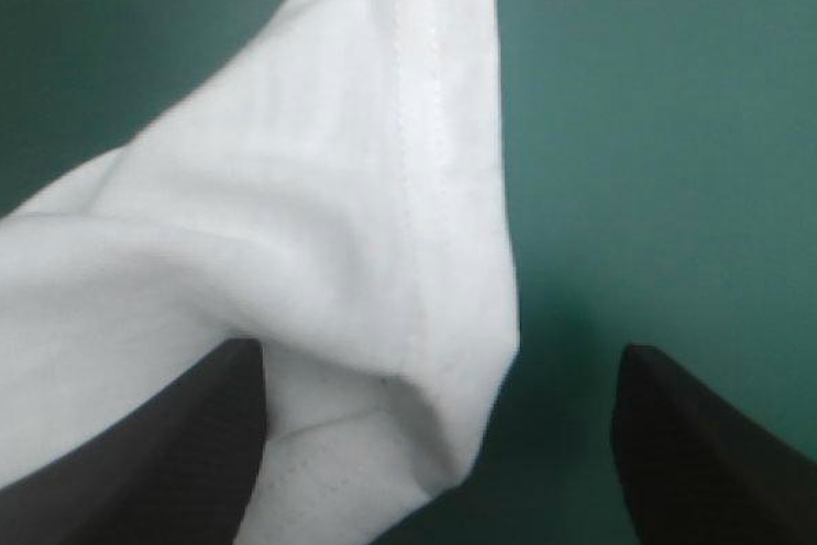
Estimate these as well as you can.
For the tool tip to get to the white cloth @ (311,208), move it 2 centimeters left, 3 centimeters up and 1 centimeter forward.
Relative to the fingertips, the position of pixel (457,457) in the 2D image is lower.
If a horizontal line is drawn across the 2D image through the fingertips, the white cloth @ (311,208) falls above it.
